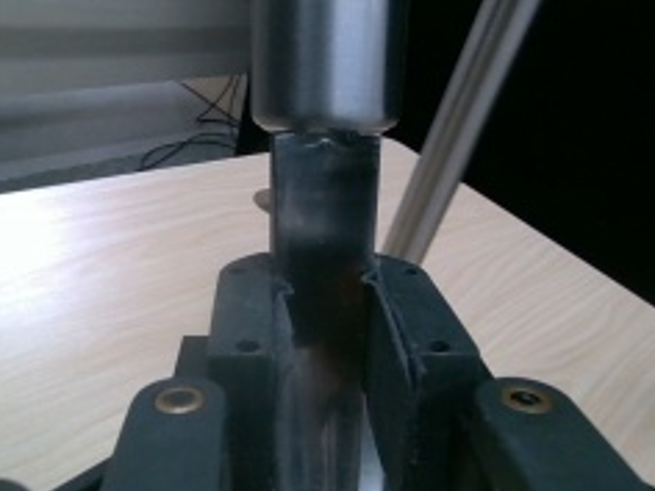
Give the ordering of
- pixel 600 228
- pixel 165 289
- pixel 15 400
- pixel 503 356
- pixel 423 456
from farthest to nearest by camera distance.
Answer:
pixel 600 228 > pixel 503 356 > pixel 165 289 > pixel 15 400 > pixel 423 456

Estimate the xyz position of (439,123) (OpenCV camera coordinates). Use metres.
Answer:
(0.040, -0.045, 0.229)

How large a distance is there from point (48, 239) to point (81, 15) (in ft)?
3.852

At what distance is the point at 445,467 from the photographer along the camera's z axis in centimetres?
7.9

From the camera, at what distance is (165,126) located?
195.4 centimetres

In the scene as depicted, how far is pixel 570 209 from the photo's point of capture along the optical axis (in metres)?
1.260

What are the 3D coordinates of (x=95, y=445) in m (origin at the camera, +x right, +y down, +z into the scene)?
(-0.121, 0.104, 0.299)

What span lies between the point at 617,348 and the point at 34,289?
0.455 meters

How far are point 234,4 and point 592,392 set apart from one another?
1544 millimetres

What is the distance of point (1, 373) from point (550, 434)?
1.066 ft

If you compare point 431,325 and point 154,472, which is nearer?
point 154,472

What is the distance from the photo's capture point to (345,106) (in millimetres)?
90

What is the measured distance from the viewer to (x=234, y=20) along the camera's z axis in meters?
1.739

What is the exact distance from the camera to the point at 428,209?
24.5cm

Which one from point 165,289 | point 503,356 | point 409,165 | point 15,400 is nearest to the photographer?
point 15,400

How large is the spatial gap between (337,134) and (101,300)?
0.332 meters

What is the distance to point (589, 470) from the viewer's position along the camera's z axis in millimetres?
62

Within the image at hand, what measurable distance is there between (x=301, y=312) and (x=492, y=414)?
0.114 feet

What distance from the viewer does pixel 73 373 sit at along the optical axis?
0.330 metres

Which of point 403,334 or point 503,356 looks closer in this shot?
point 403,334

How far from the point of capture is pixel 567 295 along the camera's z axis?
0.564 m

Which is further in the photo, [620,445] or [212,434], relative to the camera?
[620,445]

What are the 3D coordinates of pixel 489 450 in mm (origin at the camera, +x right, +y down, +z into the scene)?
(18, 23, 68)
